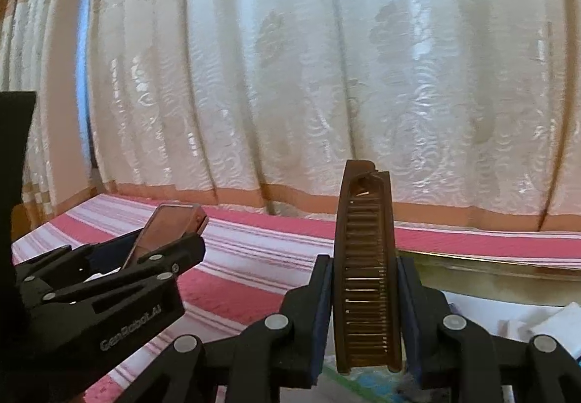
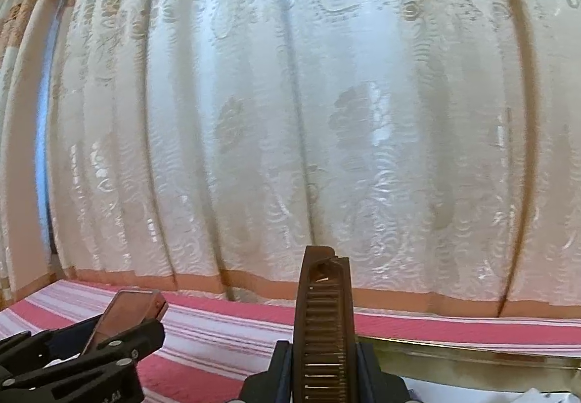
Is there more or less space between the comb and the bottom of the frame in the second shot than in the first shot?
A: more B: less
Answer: B
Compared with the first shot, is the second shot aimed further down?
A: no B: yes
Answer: A
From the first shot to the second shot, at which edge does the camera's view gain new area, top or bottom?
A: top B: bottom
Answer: A
